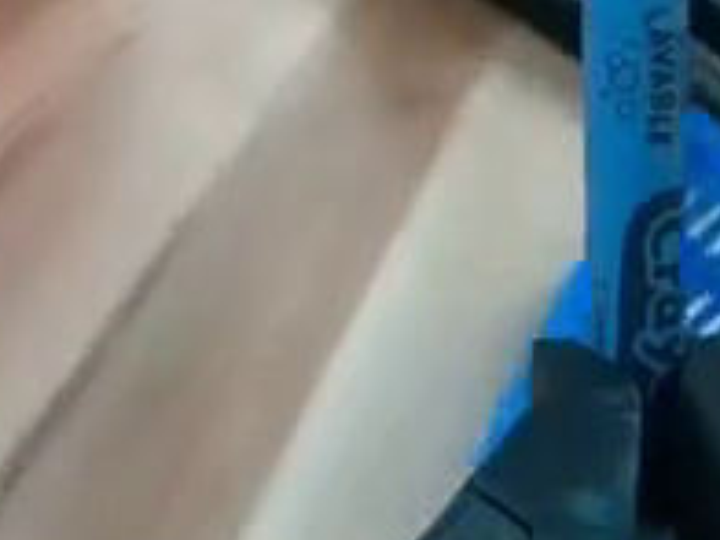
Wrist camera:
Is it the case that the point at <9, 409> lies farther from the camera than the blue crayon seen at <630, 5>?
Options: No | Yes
Yes
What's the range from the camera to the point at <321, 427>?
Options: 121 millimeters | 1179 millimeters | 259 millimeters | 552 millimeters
259 millimeters
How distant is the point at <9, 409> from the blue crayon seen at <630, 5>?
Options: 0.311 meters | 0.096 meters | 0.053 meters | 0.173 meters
0.173 meters
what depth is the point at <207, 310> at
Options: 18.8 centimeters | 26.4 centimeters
26.4 centimeters
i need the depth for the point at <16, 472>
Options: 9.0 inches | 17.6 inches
9.0 inches
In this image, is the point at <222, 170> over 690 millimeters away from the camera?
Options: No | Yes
No
